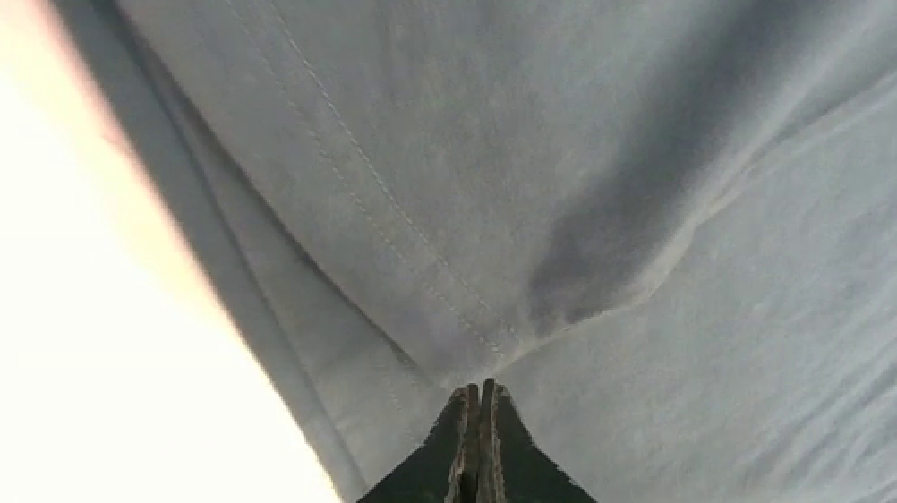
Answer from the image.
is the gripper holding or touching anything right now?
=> The tips are right at the corner of the folded gray cloth, but nothing is clearly gripped between them.
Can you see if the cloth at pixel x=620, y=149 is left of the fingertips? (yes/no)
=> no
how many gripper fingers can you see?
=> two fingers
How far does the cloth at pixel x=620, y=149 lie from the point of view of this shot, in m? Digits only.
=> 0.16
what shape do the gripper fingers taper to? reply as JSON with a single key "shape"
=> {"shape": "narrow point"}
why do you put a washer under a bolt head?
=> It spreads the clamping load over a wider area and protects the surface underneath.
